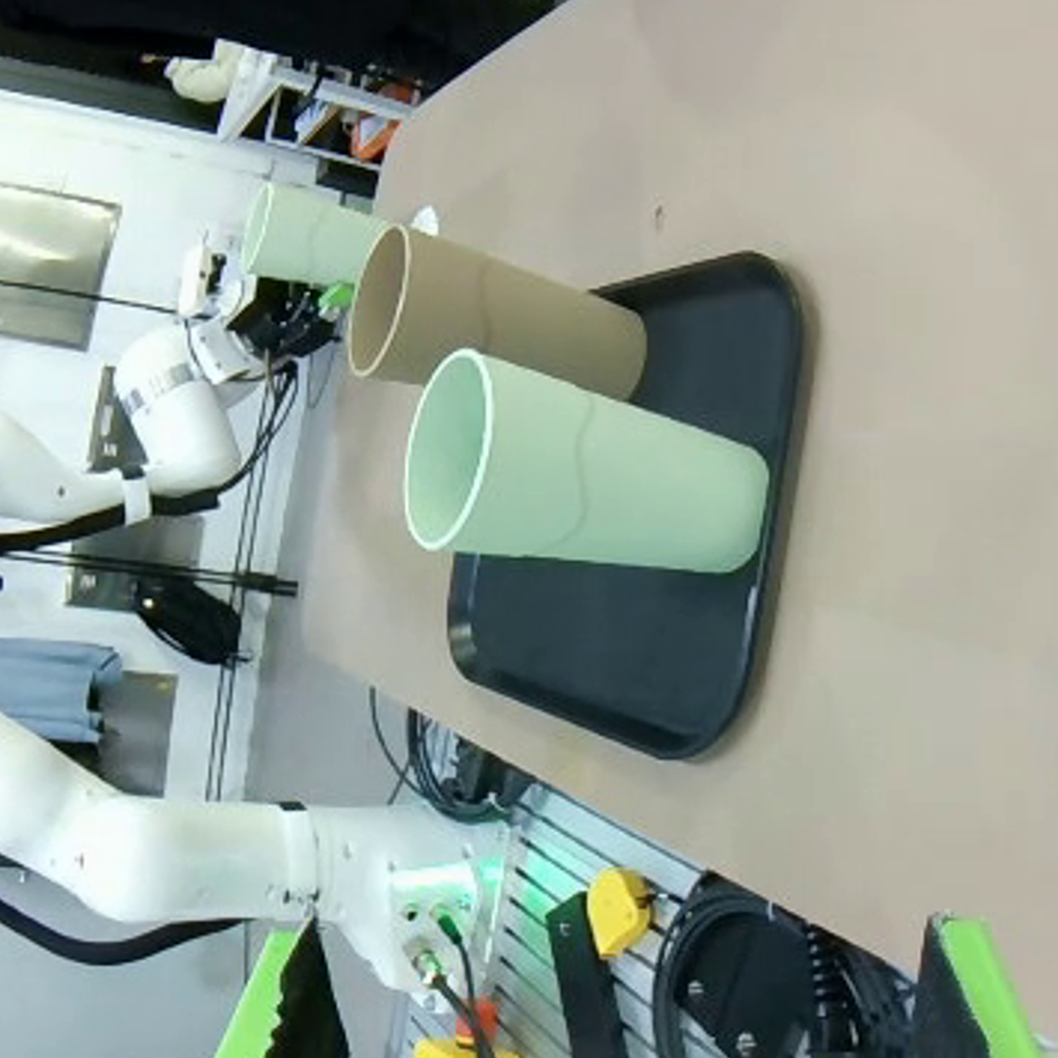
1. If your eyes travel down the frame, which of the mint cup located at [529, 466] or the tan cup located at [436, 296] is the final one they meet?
the mint cup
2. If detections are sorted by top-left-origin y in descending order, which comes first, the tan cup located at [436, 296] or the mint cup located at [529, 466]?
the mint cup
